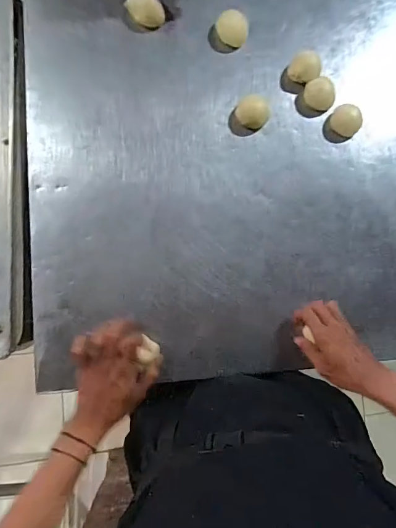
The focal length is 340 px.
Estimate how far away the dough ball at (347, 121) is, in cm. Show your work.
Edge pixels: (345, 103), (346, 138)
Physical size ≈ 6.1 cm
Size in the image = √((346 - 345)² + (138 - 103)²) = 35 px
Depth = focal length · physical size / size in the image = 340 · 6.1 / 35 = 59.3 cm
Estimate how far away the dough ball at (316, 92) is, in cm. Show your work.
Edge pixels: (322, 76), (322, 112)
Physical size ≈ 6.3 cm
Size in the image = 112 - 76 = 36 px
Depth = focal length · physical size / size in the image = 340 · 6.3 / 36 = 59.5 cm
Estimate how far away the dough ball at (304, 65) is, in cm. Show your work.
Edge pixels: (286, 69), (321, 69)
Physical size ≈ 6.1 cm
Size in the image = 321 - 286 = 35 px
Depth = focal length · physical size / size in the image = 340 · 6.1 / 35 = 59.3 cm
